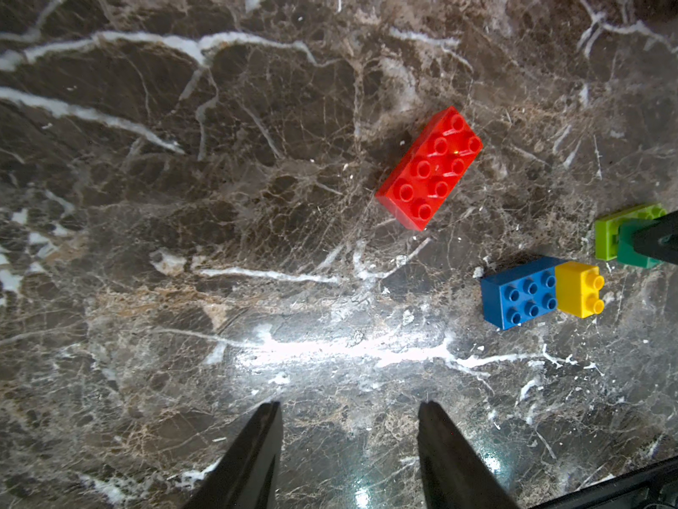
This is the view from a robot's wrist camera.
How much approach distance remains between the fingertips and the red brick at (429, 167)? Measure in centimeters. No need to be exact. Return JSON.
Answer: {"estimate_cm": 10}
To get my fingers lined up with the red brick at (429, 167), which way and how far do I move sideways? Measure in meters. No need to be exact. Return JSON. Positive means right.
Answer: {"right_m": 0.05}
